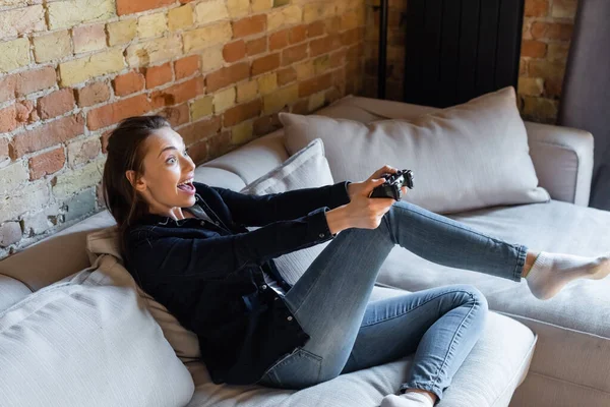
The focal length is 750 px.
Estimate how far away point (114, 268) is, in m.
1.718
